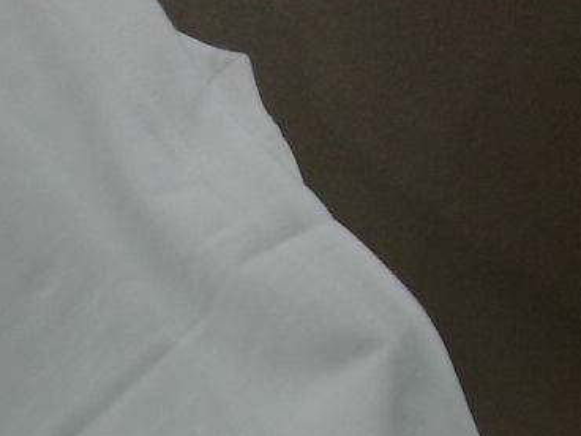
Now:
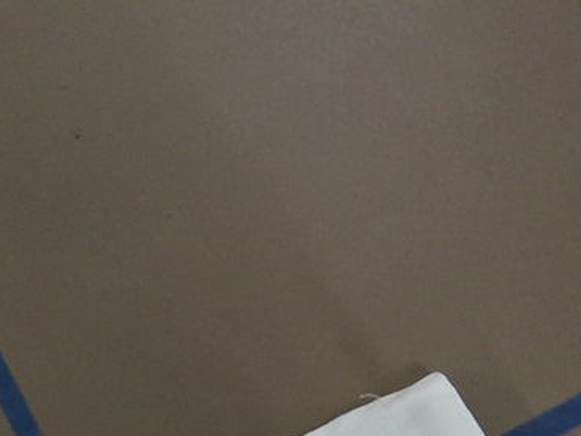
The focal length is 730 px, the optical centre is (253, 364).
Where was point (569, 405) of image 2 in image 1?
out of view
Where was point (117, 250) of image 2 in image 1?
out of view
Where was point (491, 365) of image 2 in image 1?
out of view
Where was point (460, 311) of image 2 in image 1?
out of view
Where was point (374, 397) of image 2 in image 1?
out of view
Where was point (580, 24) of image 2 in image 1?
out of view
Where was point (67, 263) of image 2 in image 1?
out of view
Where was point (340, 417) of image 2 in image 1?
out of view
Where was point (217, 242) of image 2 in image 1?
out of view
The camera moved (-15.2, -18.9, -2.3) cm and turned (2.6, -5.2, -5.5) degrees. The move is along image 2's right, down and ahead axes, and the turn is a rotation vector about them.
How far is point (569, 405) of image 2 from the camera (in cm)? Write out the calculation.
In image 1: out of view, so can't triangulate
Estimated depth ≈ 25.7 cm
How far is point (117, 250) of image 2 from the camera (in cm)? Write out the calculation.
In image 1: out of view, so can't triangulate
Estimated depth ≈ 28.5 cm
